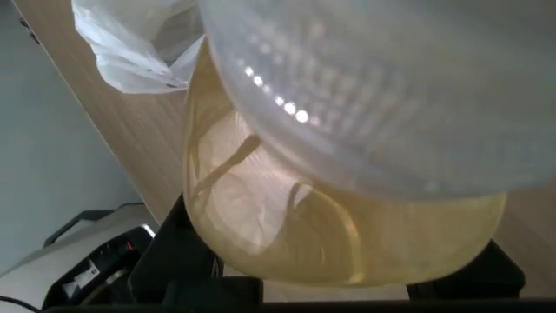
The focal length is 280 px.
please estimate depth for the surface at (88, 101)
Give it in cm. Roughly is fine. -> 39
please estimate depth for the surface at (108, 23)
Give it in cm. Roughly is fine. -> 34
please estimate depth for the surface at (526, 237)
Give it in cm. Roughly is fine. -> 37
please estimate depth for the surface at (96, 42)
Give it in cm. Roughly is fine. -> 36
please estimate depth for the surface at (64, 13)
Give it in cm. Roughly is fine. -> 45
